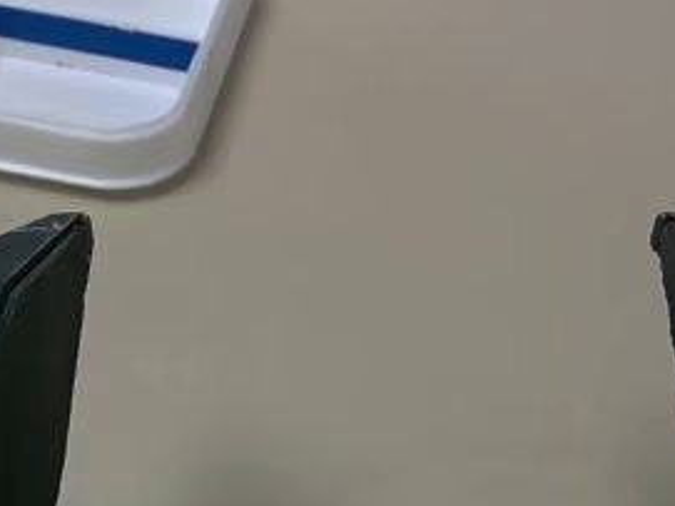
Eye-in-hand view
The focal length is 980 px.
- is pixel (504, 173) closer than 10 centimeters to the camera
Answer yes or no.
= No.
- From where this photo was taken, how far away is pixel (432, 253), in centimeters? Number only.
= 19.9
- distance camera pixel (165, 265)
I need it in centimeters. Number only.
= 19.1
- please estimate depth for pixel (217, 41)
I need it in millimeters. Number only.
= 219
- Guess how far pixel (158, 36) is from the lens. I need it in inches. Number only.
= 9.1
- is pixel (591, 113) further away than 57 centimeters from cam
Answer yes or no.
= No.
